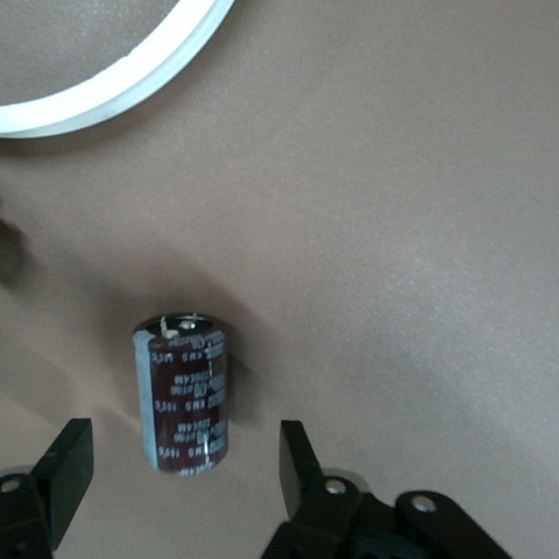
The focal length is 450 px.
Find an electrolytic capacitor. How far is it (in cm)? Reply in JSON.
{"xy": [184, 393], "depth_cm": 14.0}
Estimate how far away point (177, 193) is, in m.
0.15
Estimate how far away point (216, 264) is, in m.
0.16
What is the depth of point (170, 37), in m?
0.12
